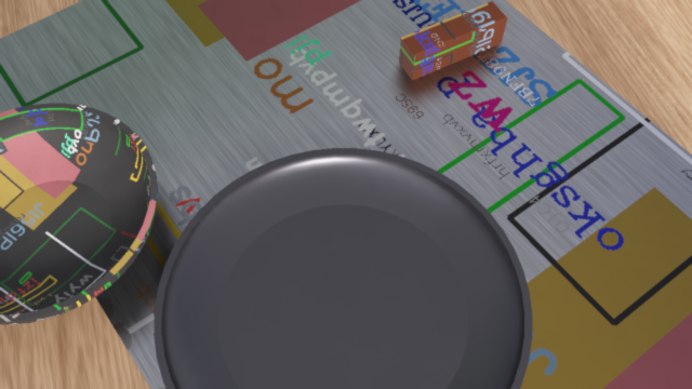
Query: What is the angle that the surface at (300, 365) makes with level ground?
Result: 0°
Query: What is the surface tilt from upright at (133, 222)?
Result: 53°
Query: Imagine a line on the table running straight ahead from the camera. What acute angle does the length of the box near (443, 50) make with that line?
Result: 62°
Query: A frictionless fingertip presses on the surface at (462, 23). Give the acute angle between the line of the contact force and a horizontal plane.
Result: 90°
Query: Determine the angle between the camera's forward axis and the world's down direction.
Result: 32°
